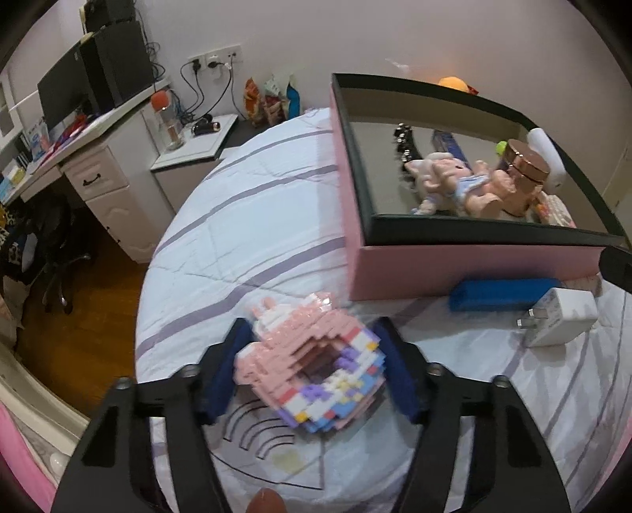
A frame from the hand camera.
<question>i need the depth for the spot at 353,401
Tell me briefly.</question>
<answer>The range from the camera to the spot at 353,401 is 7.9 cm.</answer>
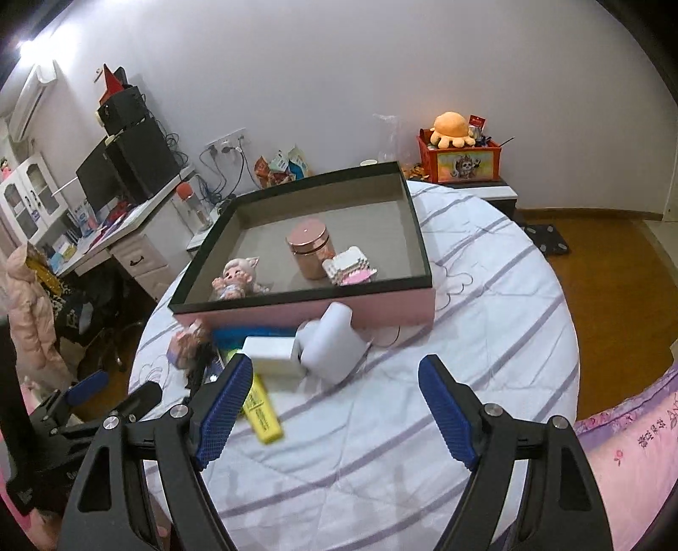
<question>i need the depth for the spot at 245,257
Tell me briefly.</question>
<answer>The range from the camera to the spot at 245,257 is 37.4 cm.</answer>
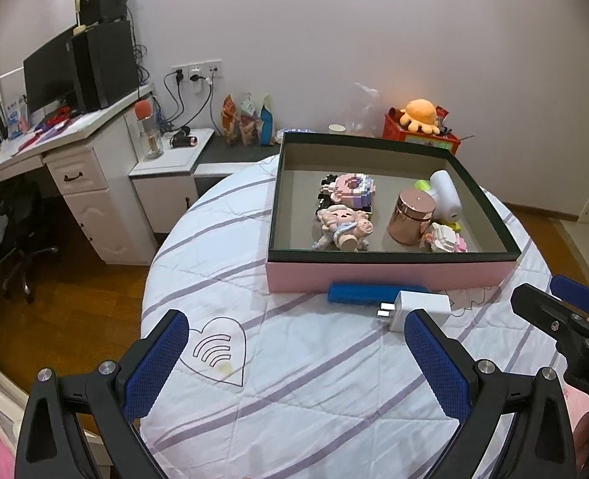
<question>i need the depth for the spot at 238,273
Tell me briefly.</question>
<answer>The range from the camera to the spot at 238,273 is 26.0 cm.</answer>
